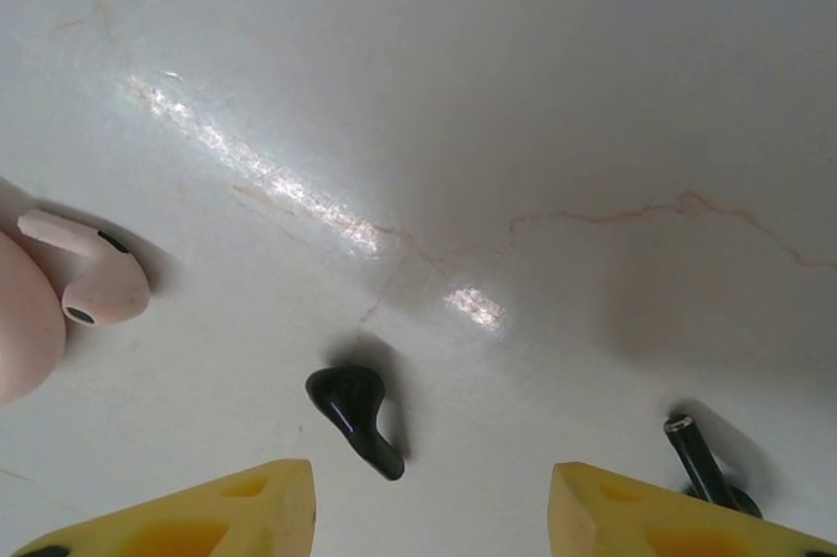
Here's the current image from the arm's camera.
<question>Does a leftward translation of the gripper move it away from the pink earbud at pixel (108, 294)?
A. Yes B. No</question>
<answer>B</answer>
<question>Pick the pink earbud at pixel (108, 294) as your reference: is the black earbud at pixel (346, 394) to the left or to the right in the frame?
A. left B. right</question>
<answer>B</answer>
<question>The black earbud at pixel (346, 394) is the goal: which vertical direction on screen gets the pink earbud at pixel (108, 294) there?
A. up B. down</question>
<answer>B</answer>
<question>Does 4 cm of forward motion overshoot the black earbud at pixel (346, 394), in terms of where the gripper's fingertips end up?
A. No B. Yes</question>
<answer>B</answer>
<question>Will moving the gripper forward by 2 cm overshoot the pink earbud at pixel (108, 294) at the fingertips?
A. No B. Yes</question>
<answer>A</answer>
